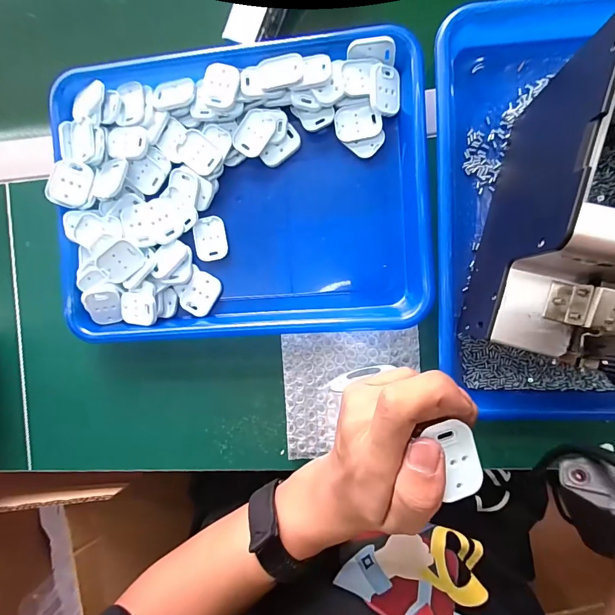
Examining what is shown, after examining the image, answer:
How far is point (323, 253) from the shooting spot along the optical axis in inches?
13.87

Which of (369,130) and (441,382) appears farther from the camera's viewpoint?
(369,130)

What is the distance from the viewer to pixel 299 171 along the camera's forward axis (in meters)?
0.35

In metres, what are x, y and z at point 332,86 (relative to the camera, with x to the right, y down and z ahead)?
(0.021, -0.187, 0.323)

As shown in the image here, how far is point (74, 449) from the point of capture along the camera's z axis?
400 mm

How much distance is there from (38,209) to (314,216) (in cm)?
29.1

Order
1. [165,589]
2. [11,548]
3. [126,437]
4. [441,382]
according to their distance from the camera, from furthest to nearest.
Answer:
1. [11,548]
2. [126,437]
3. [165,589]
4. [441,382]

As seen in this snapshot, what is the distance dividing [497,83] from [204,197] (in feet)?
0.89

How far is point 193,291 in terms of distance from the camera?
35.7 centimetres

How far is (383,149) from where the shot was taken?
1.098 ft

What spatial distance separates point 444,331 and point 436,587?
0.21 m

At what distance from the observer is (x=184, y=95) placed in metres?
0.34

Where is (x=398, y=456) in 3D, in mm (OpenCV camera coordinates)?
(46, 75, 193)

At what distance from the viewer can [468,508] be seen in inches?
15.62

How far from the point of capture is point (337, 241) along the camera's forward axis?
350 millimetres

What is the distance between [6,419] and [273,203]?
1.160 feet

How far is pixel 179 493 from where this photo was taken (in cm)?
47.7

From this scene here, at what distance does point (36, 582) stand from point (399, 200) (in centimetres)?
83.6

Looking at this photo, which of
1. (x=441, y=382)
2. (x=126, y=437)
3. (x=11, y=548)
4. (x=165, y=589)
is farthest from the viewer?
(x=11, y=548)

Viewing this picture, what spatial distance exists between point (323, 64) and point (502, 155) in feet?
0.55

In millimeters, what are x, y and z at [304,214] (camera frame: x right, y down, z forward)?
(-2, -85, 351)

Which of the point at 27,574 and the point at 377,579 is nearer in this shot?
the point at 377,579

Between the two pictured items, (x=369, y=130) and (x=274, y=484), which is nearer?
(x=274, y=484)
